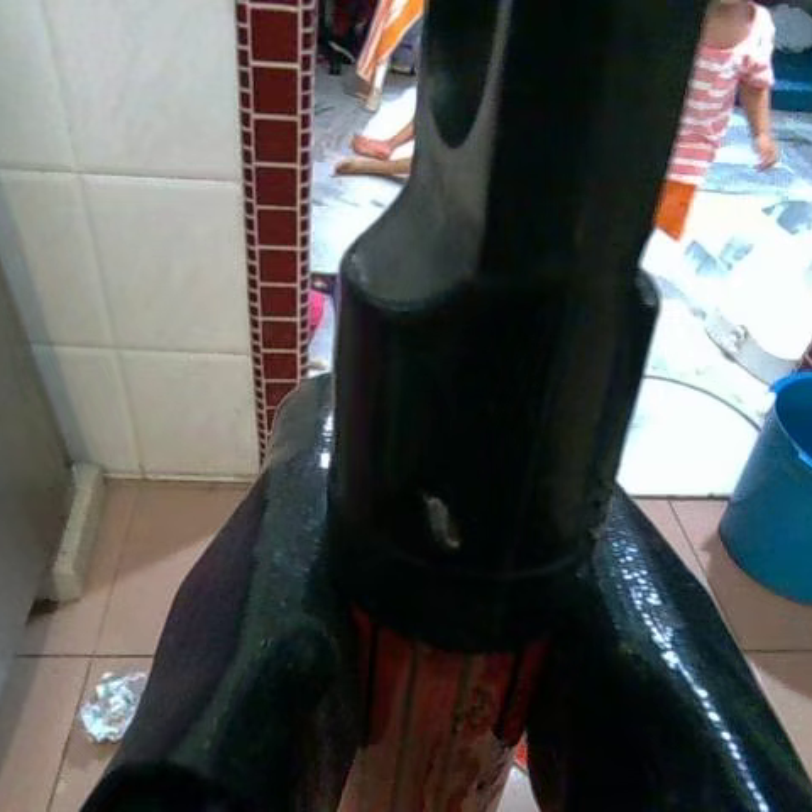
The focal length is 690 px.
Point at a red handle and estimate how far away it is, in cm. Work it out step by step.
Location: (435, 751)
Edges: (370, 714), (524, 728)
Apparent span = sqrt((524 - 370)^2 + (728 - 714)^2) = 155 px
True span: about 1.6 cm
Distance from the camera = focal length * true span / apparent span = 690 * 1.6 / 155 = 7.1 cm
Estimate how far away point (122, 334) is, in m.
0.915
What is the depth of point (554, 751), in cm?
6.3
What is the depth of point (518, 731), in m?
0.071
